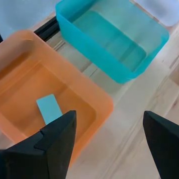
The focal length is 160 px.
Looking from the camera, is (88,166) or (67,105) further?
(67,105)

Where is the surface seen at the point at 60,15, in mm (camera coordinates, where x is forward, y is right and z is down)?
(267, -47, -122)

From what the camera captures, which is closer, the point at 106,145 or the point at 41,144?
the point at 41,144

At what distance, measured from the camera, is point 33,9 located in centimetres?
127.9

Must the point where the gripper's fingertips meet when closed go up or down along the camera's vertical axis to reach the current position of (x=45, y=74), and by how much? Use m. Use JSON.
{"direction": "up", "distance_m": 0.048}

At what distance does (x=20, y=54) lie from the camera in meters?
0.28

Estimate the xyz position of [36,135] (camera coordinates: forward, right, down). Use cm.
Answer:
(7.2, -2.3, 2.0)

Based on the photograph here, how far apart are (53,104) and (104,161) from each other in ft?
0.41

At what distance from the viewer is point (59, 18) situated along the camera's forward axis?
0.906 ft

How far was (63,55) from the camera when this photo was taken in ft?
1.04

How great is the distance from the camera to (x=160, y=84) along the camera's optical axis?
32.8cm

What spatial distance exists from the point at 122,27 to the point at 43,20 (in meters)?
0.17

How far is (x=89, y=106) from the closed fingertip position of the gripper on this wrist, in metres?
0.18

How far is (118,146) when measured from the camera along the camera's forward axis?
273mm

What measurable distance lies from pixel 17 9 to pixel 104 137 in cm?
132.3

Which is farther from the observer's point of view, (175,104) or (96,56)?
(175,104)

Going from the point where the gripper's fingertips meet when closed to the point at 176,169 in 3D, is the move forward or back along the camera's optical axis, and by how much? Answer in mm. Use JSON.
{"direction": "back", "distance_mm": 41}

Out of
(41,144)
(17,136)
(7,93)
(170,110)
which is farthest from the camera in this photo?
(170,110)

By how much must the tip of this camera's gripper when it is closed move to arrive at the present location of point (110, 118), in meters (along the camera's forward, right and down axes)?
(0.180, 0.021, 0.031)

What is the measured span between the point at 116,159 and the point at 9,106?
7.74 inches

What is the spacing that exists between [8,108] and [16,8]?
4.092 ft

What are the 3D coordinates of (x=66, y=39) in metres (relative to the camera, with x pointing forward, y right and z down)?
(0.324, -0.045, -0.099)

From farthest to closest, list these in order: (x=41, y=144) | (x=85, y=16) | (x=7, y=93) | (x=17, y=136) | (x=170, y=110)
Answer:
(x=85, y=16), (x=170, y=110), (x=7, y=93), (x=17, y=136), (x=41, y=144)

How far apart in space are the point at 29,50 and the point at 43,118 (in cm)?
12.2

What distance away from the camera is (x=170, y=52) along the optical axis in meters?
0.36

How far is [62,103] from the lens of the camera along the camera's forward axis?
285 mm

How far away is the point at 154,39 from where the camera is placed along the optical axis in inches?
12.81
